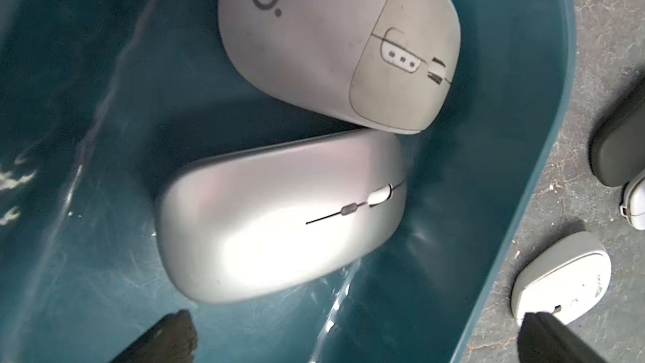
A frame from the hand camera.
Of the two upright gridlines in a rule-of-thirds overlay, which one, left or right, is more distant from the black mouse at <633, 135>?
left
Would a rule saying the gripper must be to the right of the black mouse at <633, 135>, in the camera's view, be satisfied?
no
